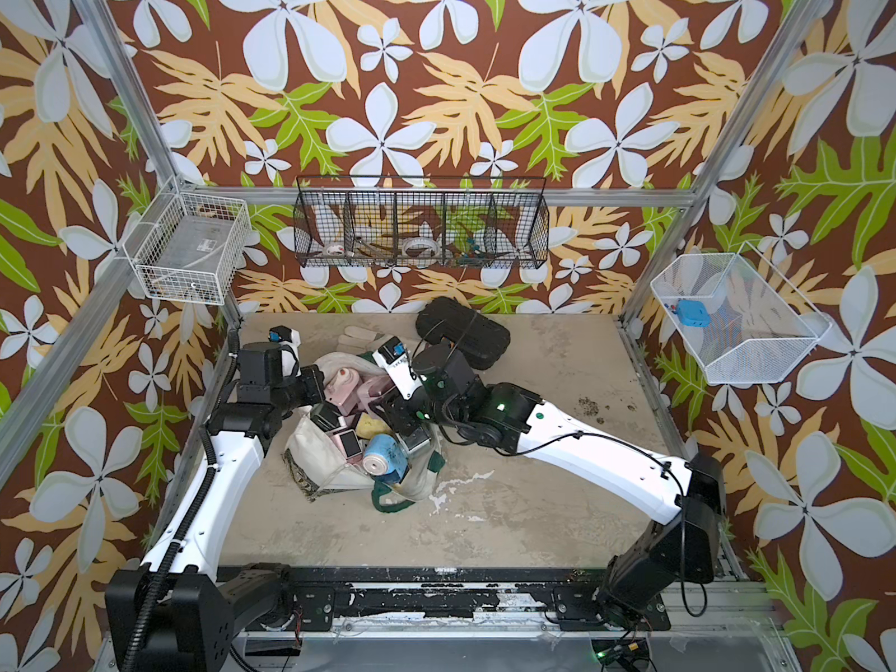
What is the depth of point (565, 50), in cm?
74.7
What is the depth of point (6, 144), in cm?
55.4
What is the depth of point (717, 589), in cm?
80.1
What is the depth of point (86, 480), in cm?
69.5
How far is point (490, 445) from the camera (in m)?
0.524
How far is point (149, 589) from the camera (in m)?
0.380
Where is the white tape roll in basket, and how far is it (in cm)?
(430, 246), 99.6 cm
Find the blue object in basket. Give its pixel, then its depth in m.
(693, 313), 0.876 m
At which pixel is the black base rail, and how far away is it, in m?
(312, 600), 0.763 m
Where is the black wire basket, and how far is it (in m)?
(349, 220), 0.985 m
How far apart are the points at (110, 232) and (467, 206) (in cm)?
72.5
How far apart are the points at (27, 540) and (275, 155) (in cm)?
80.3
